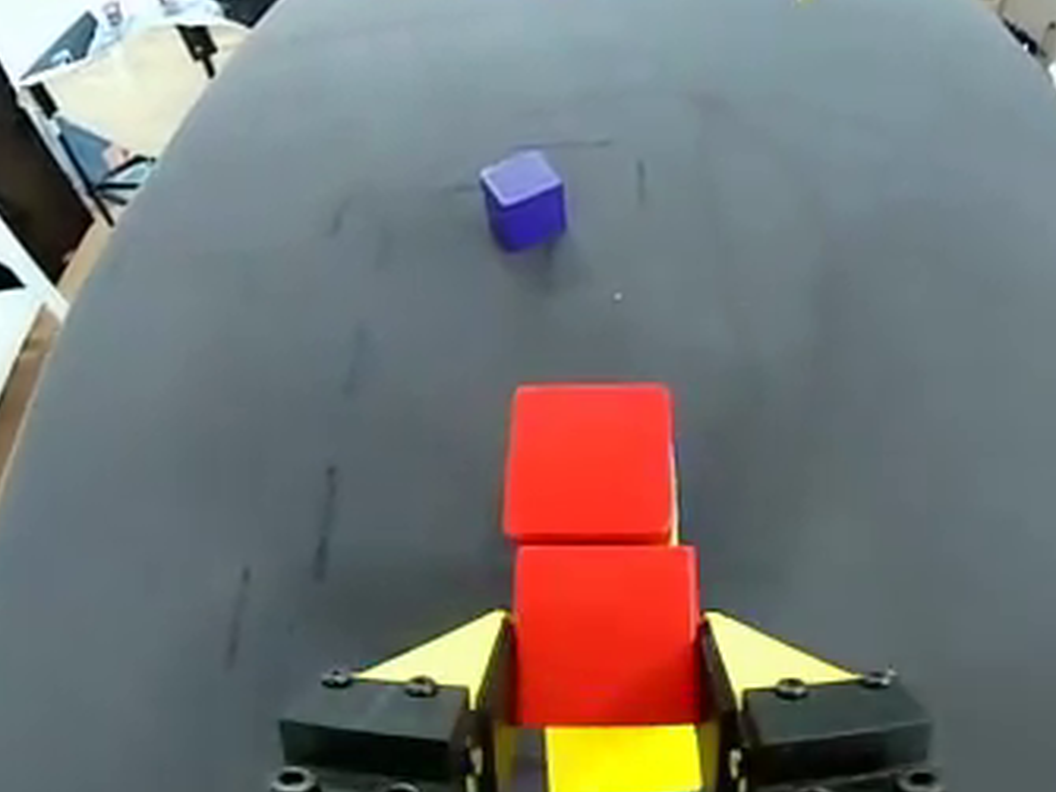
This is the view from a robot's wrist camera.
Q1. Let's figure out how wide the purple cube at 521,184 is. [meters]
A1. ~0.036 m

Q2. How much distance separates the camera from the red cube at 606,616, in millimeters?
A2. ~102 mm

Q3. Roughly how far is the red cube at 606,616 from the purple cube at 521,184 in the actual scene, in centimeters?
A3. ~23.3 cm

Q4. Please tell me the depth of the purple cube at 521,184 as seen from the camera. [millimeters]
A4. ~294 mm

